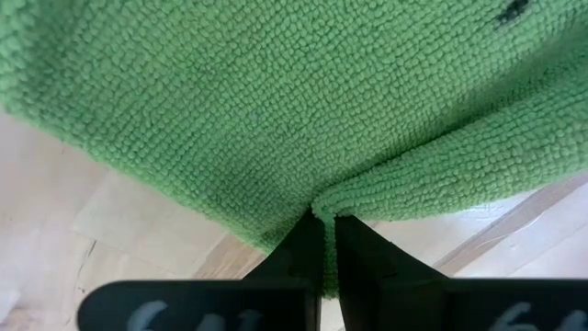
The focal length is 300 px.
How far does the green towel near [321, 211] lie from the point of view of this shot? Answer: 0.098 m
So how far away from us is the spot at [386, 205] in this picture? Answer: 0.097 m
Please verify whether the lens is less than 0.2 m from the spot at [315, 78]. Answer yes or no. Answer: yes
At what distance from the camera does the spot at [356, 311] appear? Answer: 0.071 m
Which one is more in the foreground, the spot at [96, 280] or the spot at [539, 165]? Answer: the spot at [539, 165]
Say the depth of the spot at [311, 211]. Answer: 0.100 m
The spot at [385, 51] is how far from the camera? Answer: 0.082 m
